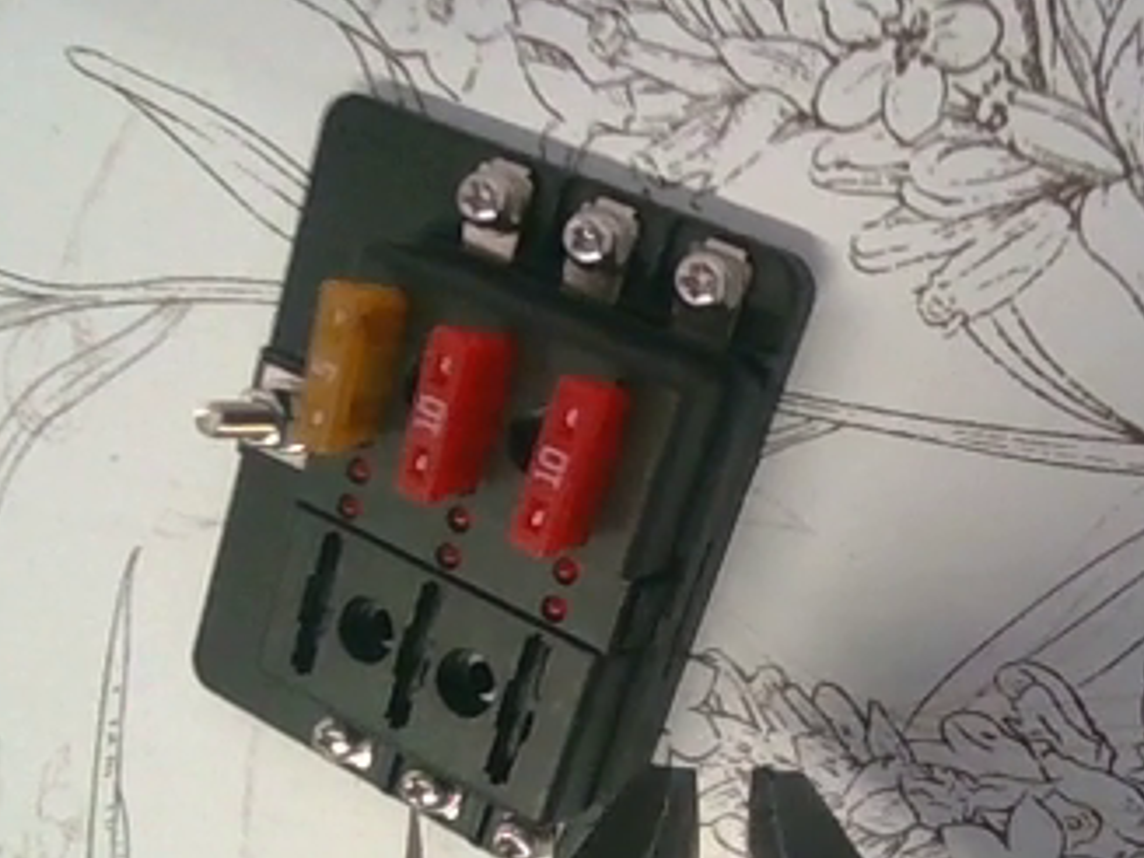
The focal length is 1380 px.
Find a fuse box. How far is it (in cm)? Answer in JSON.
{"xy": [498, 425], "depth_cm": 15.4}
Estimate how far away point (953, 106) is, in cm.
15.0
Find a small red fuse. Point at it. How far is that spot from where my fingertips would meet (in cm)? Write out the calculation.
Where the fingertips would meet: at (686, 801), depth ≈ 14.9 cm
Small red fuse: at (575, 453), depth ≈ 14.1 cm
Ahead = object depth - fingertip depth = 14.1 - 14.9 = -0.8 cm
Right of the fingertips ≈ -1.1 cm
Down from the fingertips ≈ -3.6 cm
Total distance = √(ahead² + right² + down²) = √((-0.8)² + (-1.1)² + (-3.6)²) = 3.8 cm
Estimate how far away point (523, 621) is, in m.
0.156
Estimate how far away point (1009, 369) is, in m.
0.152
